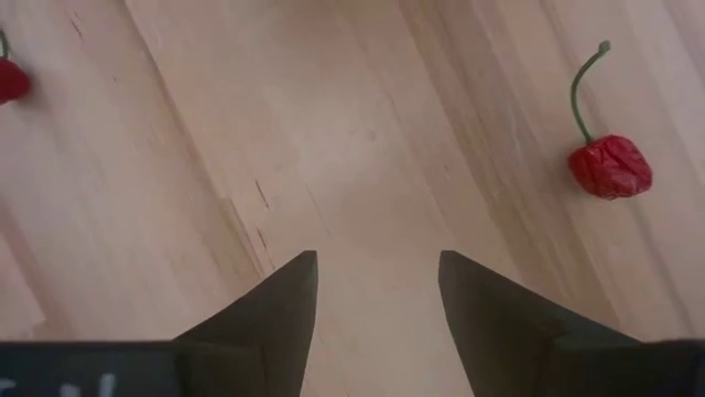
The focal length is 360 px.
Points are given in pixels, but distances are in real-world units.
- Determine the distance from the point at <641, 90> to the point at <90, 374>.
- I get 181 millimeters.
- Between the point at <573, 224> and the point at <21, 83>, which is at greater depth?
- The point at <21, 83> is deeper.
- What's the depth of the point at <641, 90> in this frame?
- Looks like 135 millimeters.
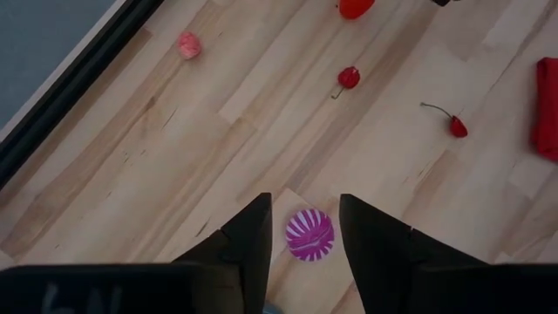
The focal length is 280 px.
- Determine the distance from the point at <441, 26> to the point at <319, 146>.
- I get 231 millimeters.
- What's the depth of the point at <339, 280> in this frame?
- Looks like 345 millimeters.
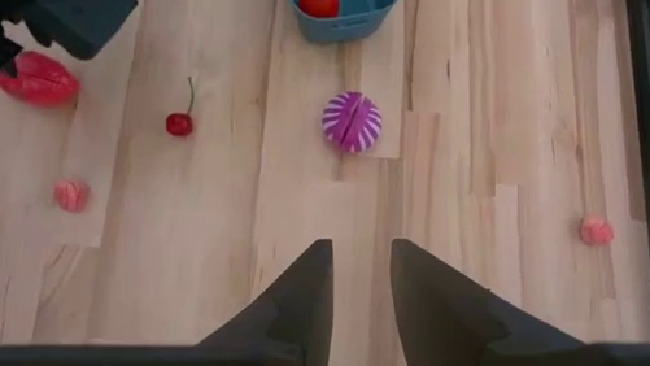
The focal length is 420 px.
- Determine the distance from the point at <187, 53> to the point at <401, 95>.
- I get 223 millimeters.
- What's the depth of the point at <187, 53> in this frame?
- Looks like 426 millimeters.
